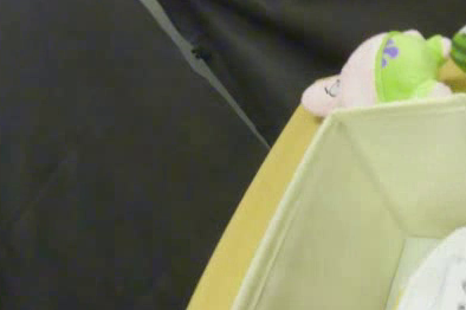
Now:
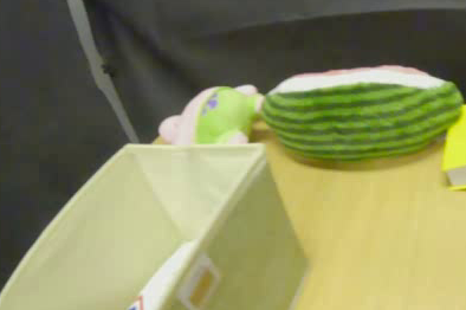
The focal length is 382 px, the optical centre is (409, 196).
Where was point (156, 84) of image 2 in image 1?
[269, 58]
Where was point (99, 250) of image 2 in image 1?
[327, 282]
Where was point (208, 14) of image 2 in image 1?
out of view
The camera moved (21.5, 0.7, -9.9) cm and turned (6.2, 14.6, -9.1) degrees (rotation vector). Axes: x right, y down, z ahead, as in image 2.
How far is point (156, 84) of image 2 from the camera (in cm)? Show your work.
In image 1: (269, 58)
Lens distortion: too large to triangulate
Estimated depth ≈ 75.9 cm
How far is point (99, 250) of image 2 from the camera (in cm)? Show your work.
In image 1: (327, 282)
Lens distortion: too large to triangulate
Estimated depth ≈ 30.6 cm
